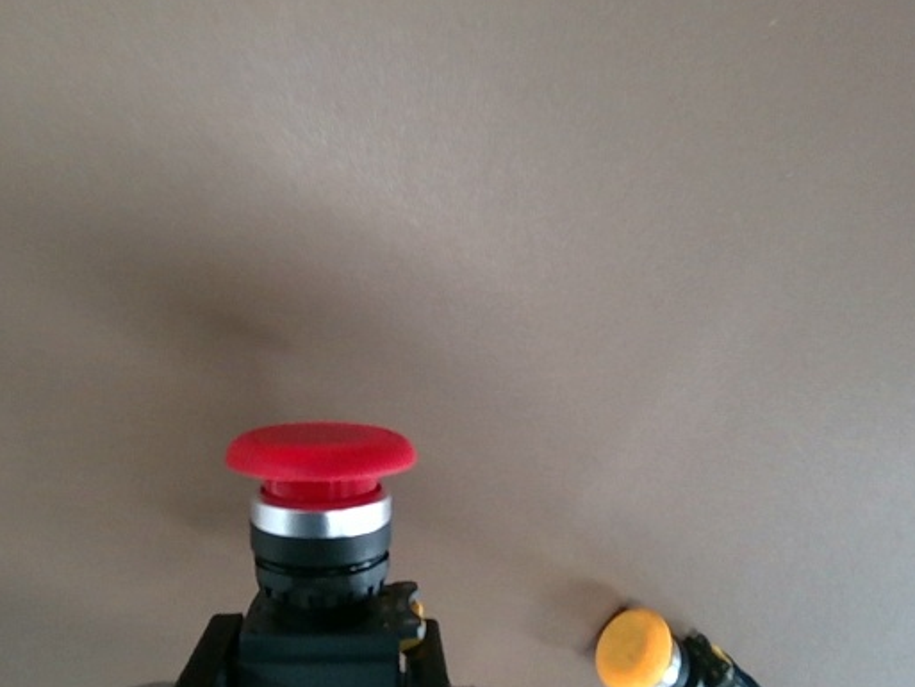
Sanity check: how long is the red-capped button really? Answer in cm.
3.7
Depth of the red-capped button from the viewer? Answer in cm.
13.0
